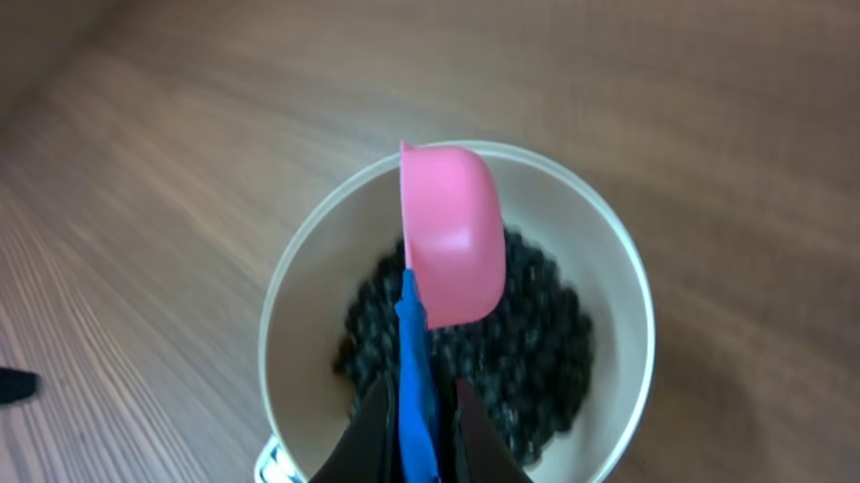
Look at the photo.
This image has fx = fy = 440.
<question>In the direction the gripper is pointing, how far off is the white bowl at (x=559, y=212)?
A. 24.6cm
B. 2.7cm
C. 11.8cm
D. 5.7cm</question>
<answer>C.</answer>
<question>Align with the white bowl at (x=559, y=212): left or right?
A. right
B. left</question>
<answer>A.</answer>
